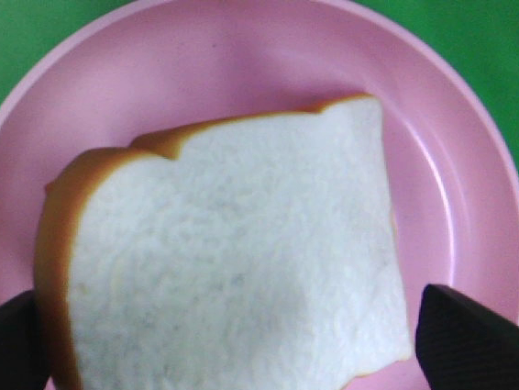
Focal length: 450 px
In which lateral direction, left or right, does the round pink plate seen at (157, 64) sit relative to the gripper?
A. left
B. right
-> A. left
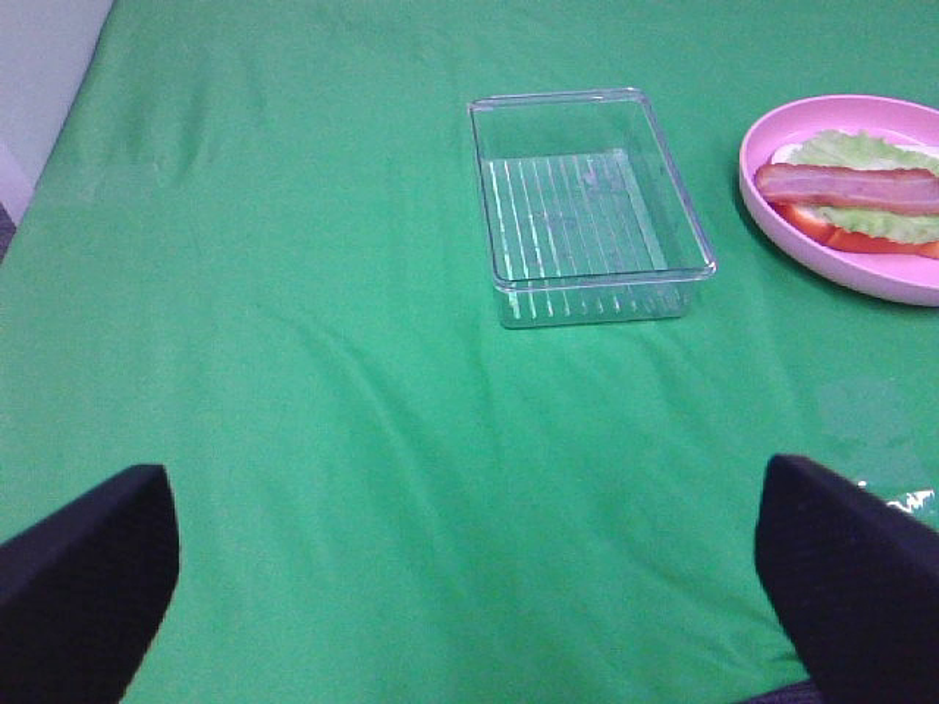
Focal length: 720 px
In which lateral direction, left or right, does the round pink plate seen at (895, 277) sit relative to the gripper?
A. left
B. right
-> B. right
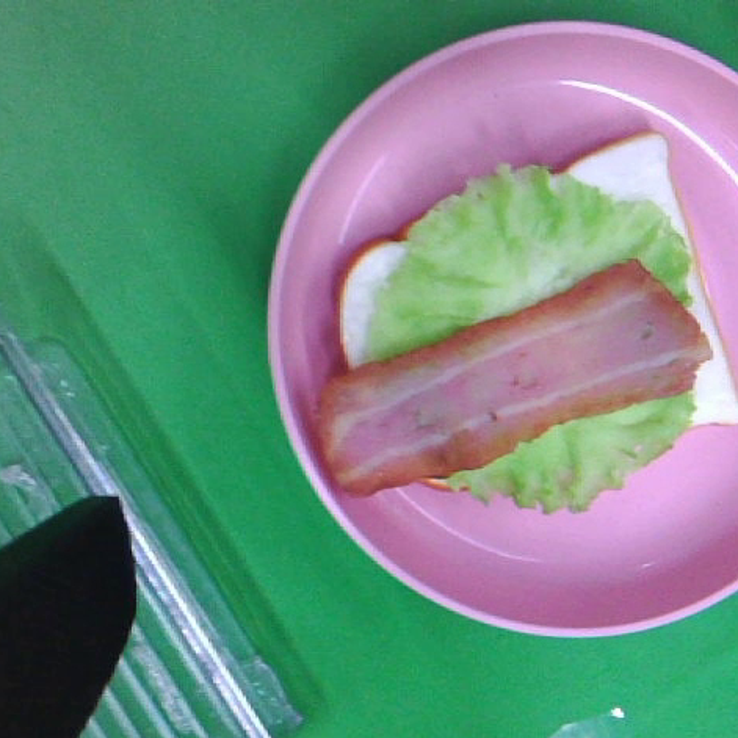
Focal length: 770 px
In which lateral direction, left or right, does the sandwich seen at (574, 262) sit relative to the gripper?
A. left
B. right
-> B. right
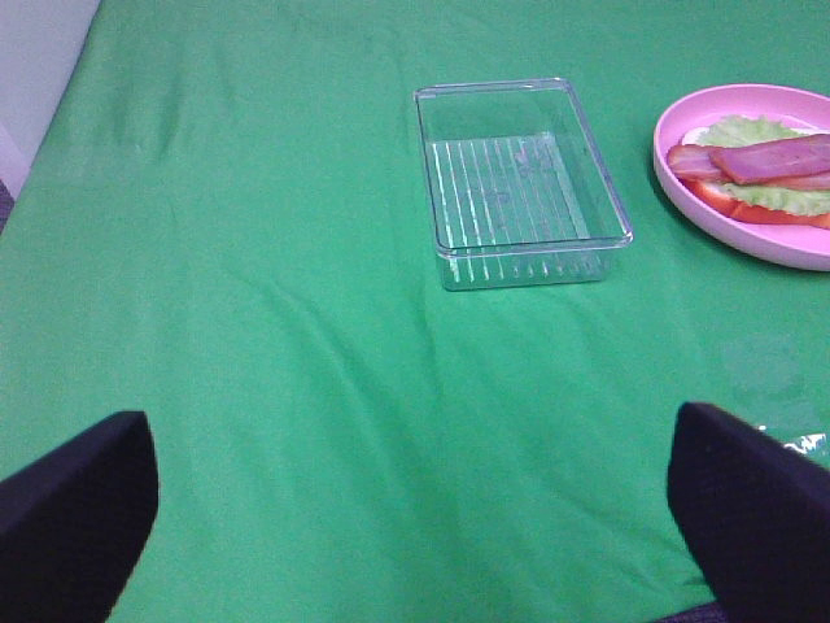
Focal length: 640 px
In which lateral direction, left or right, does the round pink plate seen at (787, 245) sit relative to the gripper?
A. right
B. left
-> A. right
